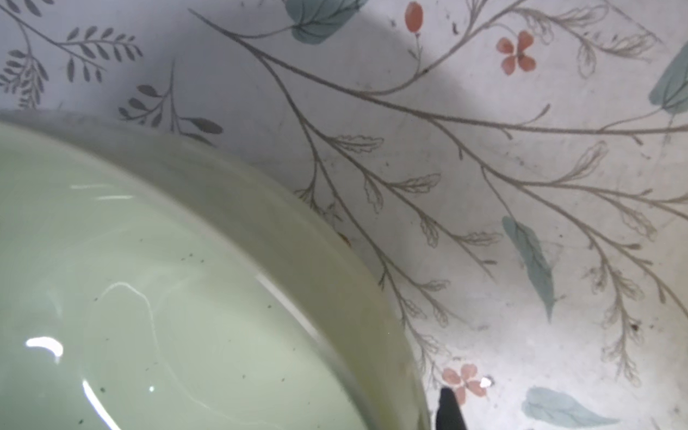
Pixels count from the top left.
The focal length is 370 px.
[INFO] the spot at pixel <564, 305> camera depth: 0.109 metres
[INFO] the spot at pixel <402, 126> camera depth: 0.115 metres
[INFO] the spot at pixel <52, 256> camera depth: 0.127 metres
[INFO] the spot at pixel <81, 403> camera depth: 0.144 metres
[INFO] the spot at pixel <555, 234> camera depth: 0.106 metres
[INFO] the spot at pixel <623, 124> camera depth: 0.095 metres
